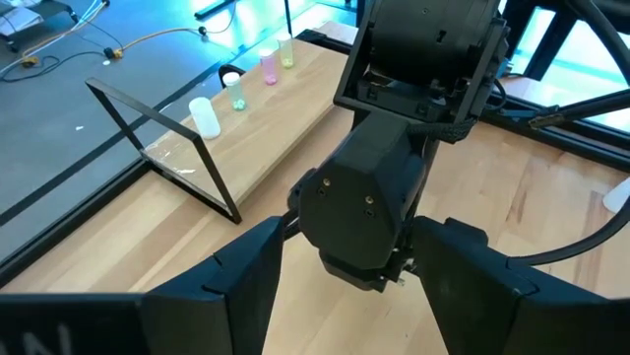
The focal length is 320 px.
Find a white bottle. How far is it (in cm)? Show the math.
Pixel: (200, 106)
Opposite edges: (196, 97), (212, 137)
Size in the image = sqrt((212 - 196)^2 + (137 - 97)^2) = 43 px
Actual size: about 6.5 cm
Distance = focal length * actual size / size in the image = 320 * 6.5 / 43 = 48.4 cm
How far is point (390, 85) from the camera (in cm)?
20.5
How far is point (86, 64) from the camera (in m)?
2.313
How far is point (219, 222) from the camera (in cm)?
47.3
